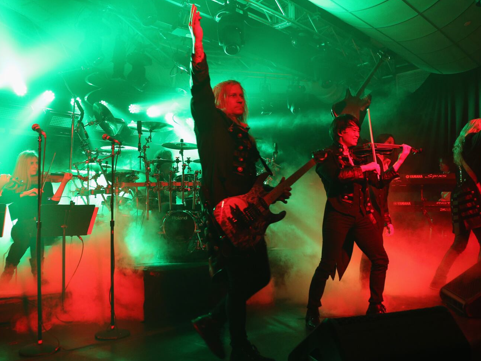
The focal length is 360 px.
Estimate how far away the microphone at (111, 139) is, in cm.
350.6
